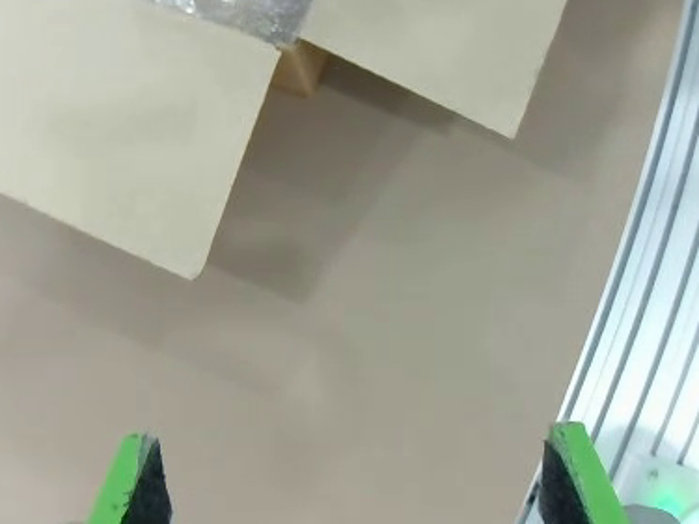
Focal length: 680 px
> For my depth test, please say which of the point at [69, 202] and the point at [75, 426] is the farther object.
The point at [75, 426], by depth.
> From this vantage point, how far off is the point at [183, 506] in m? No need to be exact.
About 0.41m.
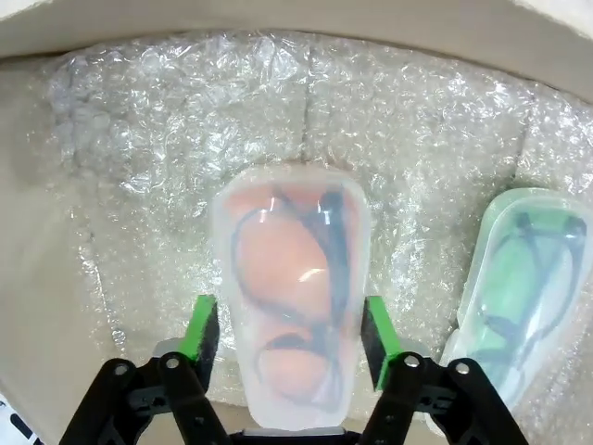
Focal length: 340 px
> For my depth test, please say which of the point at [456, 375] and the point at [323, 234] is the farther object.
The point at [323, 234], by depth.
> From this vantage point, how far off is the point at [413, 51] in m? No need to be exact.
About 0.11m.
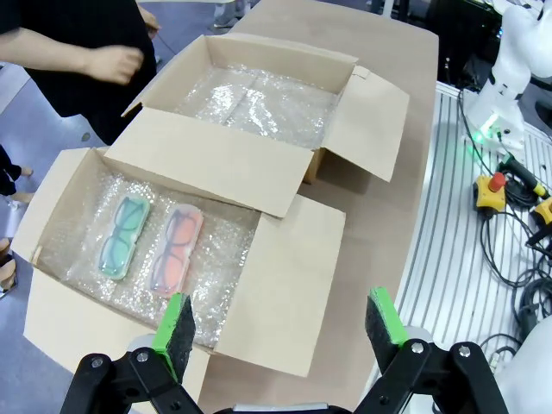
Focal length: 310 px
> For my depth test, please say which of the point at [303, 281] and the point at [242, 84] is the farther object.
The point at [242, 84], by depth.
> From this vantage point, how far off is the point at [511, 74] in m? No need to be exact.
About 0.61m.
